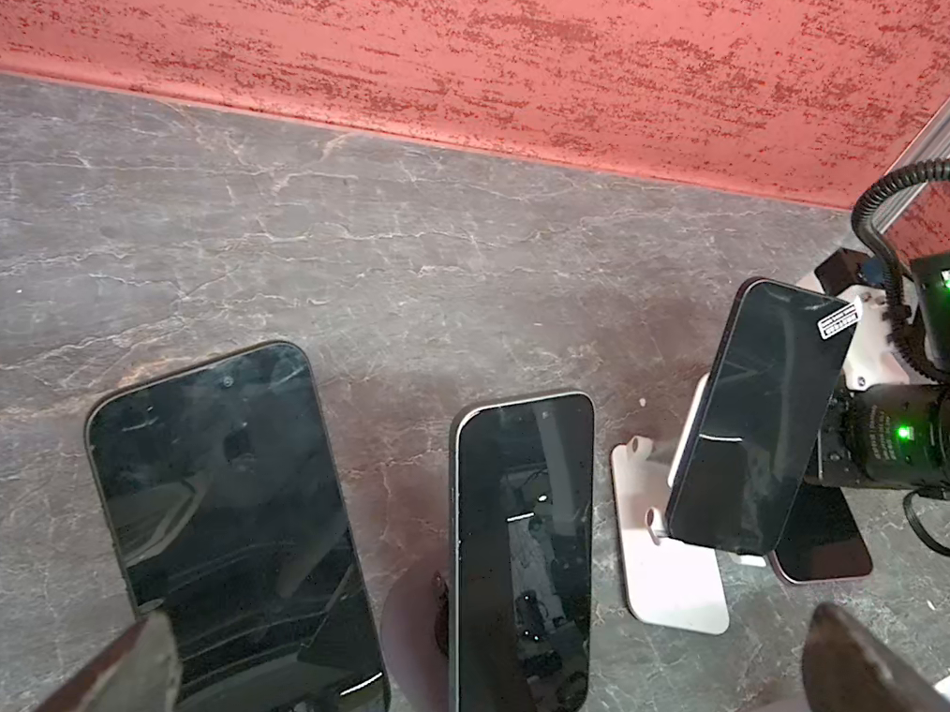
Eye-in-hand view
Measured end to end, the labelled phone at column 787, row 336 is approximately 14.6 cm.
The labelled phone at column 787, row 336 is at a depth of 34.0 cm.
